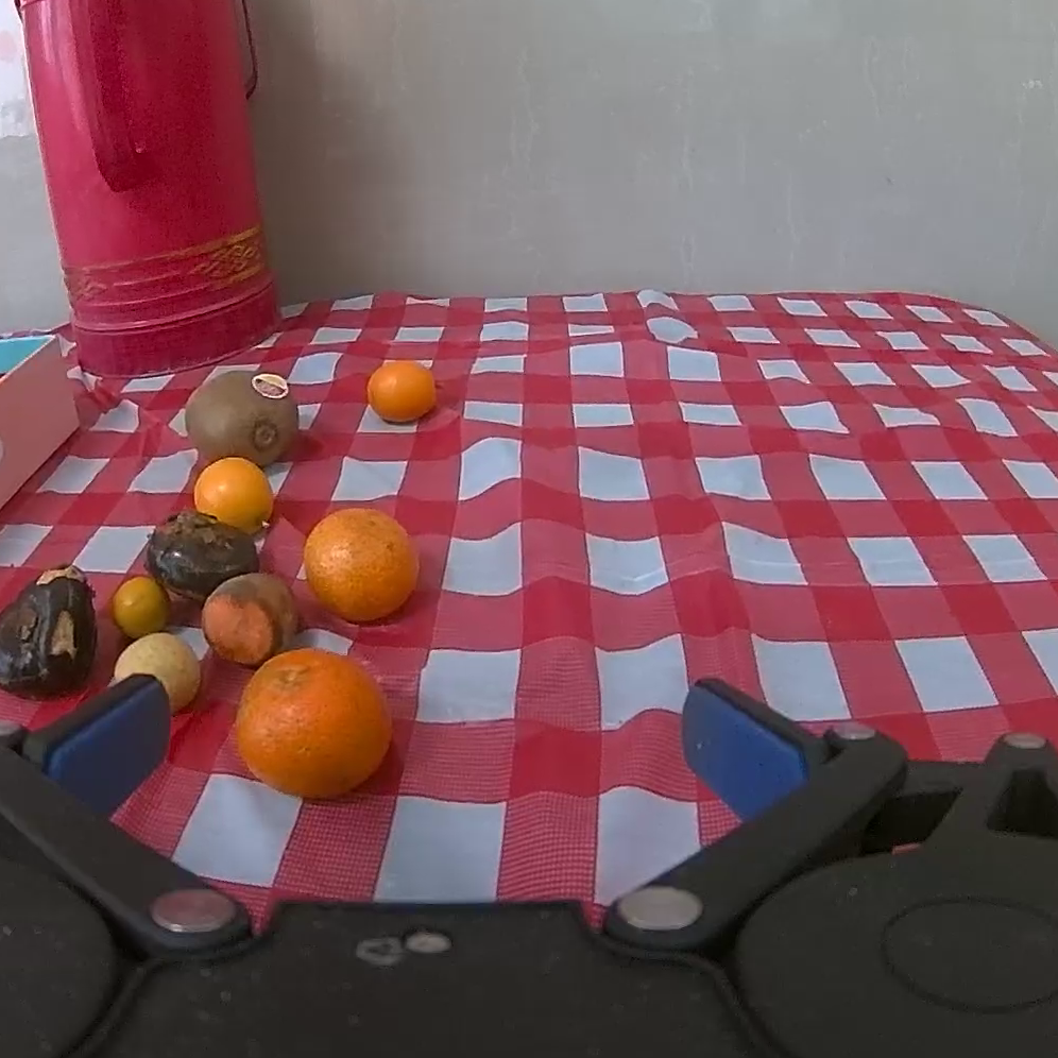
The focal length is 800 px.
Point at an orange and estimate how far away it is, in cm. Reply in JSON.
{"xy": [310, 728], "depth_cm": 20.0}
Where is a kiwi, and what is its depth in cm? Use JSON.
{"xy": [239, 415], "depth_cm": 36.4}
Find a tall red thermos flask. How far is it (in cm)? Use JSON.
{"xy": [139, 41], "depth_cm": 39.9}
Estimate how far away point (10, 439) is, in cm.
37.6
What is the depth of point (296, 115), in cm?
56.4
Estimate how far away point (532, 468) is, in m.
0.35
